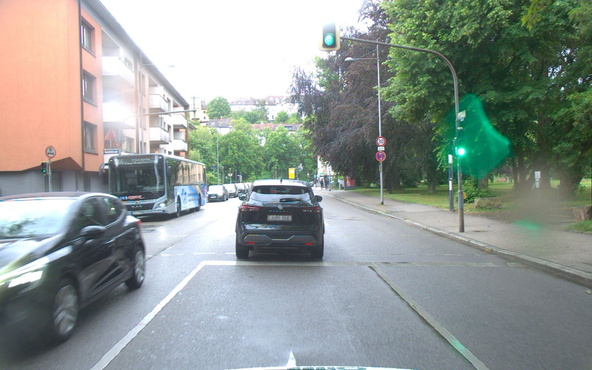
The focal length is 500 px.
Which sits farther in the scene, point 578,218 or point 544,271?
point 578,218

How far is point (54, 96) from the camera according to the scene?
25.3 meters

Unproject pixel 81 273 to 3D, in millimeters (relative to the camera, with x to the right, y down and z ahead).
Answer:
(-2360, 937, 5357)

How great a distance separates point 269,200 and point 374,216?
1409 cm

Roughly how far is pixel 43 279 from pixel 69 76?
2324cm

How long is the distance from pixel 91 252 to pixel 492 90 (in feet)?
71.9

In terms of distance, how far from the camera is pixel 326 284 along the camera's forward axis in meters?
7.70

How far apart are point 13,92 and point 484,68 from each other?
2396 cm

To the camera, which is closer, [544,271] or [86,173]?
[544,271]

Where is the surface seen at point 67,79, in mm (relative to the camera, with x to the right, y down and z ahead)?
(-11870, -4961, 25350)

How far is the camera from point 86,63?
28027 millimetres

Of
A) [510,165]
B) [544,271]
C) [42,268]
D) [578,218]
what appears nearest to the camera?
[42,268]

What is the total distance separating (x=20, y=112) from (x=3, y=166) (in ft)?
9.08

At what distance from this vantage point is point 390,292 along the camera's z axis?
280 inches

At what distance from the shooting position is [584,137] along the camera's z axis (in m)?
23.4

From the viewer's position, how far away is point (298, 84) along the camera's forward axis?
5550 cm

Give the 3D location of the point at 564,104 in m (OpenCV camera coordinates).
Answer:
(12.56, -3.51, 23.69)

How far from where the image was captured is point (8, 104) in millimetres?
25133

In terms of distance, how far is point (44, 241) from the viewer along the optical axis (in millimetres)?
4957

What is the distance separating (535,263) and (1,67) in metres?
25.9

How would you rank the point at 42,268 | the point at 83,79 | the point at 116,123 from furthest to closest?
the point at 116,123 > the point at 83,79 > the point at 42,268

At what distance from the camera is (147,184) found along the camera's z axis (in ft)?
82.2

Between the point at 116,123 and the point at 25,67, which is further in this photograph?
the point at 116,123
